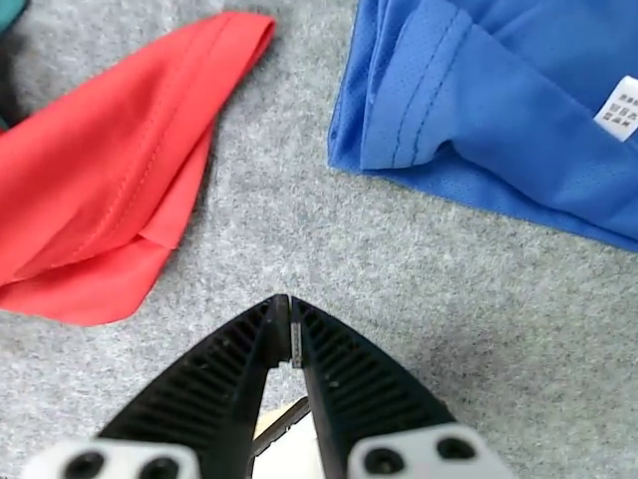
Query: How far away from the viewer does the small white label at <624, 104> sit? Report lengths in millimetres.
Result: Approx. 155mm
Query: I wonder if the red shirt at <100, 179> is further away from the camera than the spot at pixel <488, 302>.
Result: No
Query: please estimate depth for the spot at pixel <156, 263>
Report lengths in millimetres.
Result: Approx. 169mm
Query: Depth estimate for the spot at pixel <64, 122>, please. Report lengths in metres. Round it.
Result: Approx. 0.13m
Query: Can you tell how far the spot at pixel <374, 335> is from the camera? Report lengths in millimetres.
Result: Approx. 201mm
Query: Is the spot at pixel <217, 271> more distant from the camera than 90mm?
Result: Yes
